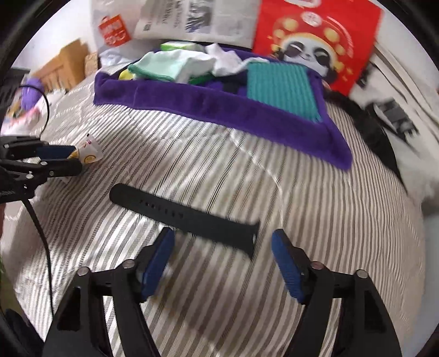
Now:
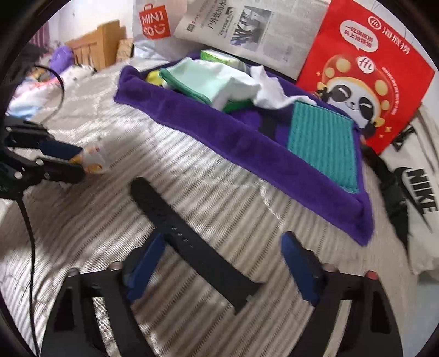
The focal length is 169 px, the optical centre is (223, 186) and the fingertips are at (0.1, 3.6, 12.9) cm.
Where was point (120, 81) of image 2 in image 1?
[95, 87]
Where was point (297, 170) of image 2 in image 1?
[258, 112]
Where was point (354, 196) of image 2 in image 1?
[319, 123]
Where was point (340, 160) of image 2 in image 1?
[298, 98]
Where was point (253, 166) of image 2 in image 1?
[219, 119]
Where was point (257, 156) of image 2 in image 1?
[221, 109]
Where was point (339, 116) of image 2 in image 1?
[291, 65]
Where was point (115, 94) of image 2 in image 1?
[93, 99]
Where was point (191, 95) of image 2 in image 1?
[157, 79]
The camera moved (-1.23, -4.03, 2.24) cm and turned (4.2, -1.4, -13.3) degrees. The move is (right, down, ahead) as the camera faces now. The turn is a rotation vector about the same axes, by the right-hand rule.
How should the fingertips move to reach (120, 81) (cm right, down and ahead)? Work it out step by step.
Same point in image 1: (95, 87)
Lens distortion: too large to triangulate
Estimated depth: about 17.2 cm
Right of the camera: about -14.6 cm
Down from the camera: about -14.8 cm
From the fingertips = (right, down, depth) - fingertips = (-14.6, -14.8, 17.2) - (0.1, 3.6, 12.9) = (-14.7, -18.4, 4.3) cm
Would the fingertips close on that exact spot? no
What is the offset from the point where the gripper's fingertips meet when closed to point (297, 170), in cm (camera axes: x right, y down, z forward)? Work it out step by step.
Same point in image 1: (258, 112)
Lens distortion: too large to triangulate
Estimated depth: about 13.9 cm
Right of the camera: about 6.6 cm
Down from the camera: about -1.4 cm
From the fingertips = (right, down, depth) - fingertips = (6.6, -1.4, 13.9) - (0.1, 3.6, 12.9) = (6.5, -5.0, 1.0) cm
Would the fingertips close on that exact spot? no
